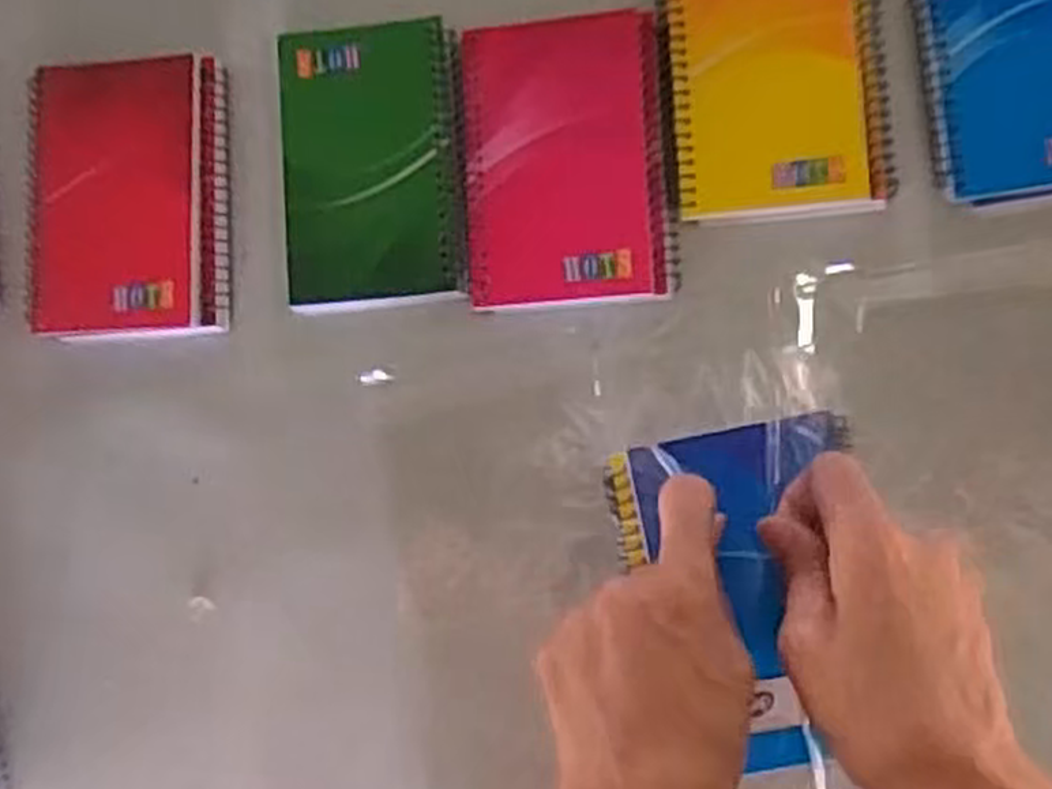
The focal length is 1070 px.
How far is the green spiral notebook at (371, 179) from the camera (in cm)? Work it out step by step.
Edge pixels: (361, 26), (378, 303)
Real size ≈ 13.0 cm
Apparent size = sqrt((378 - 361)^2 + (303 - 26)^2) = 278 px
Distance from the camera = focal length * real size / apparent size = 1070 * 13.0 / 278 = 50.0 cm
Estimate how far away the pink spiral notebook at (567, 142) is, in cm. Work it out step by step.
Edge pixels: (567, 16), (567, 305)
Real size ≈ 13.0 cm
Apparent size = 305 - 16 = 289 px
Distance from the camera = focal length * real size / apparent size = 1070 * 13.0 / 289 = 48.1 cm
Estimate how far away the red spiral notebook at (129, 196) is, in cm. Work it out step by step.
Edge pixels: (131, 58), (131, 337)
Real size ≈ 13.3 cm
Apparent size = 337 - 58 = 279 px
Distance from the camera = focal length * real size / apparent size = 1070 * 13.3 / 279 = 51.0 cm
